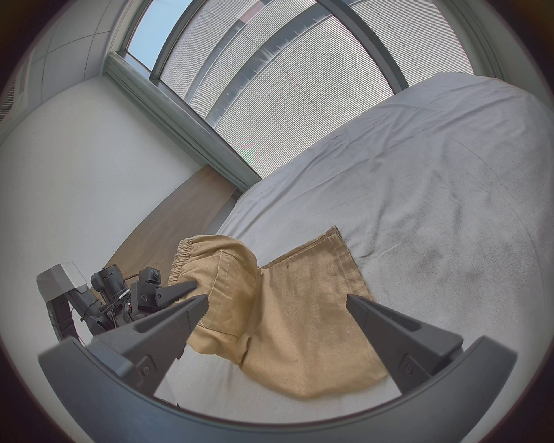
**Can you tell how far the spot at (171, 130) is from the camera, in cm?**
Approx. 110.3cm

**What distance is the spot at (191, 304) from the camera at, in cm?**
Approx. 7.2cm

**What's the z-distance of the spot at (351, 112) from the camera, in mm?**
Approx. 854mm

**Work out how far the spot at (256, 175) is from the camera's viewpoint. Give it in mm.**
Approx. 1354mm

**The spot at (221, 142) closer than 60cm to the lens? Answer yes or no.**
No

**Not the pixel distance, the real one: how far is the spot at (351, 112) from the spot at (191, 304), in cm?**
Approx. 128.0cm

